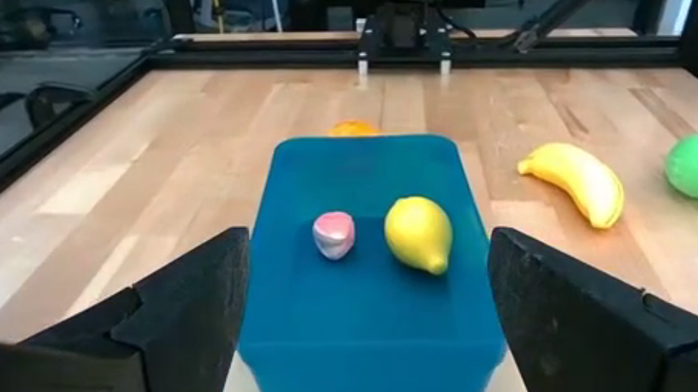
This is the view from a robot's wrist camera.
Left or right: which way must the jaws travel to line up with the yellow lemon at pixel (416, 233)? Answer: right
